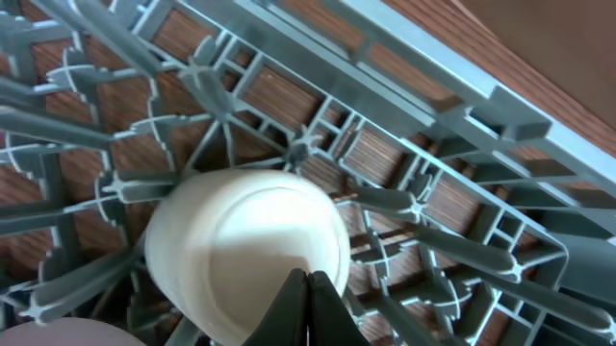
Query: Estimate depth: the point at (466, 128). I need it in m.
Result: 0.156 m
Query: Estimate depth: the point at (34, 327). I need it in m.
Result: 0.143 m
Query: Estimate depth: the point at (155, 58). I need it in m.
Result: 0.185 m
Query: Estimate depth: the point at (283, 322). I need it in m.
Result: 0.062 m
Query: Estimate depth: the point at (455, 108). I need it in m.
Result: 0.145 m
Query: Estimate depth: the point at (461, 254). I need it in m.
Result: 0.162 m
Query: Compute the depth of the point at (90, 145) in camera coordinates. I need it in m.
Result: 0.177 m
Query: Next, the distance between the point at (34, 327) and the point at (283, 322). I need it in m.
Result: 0.152 m
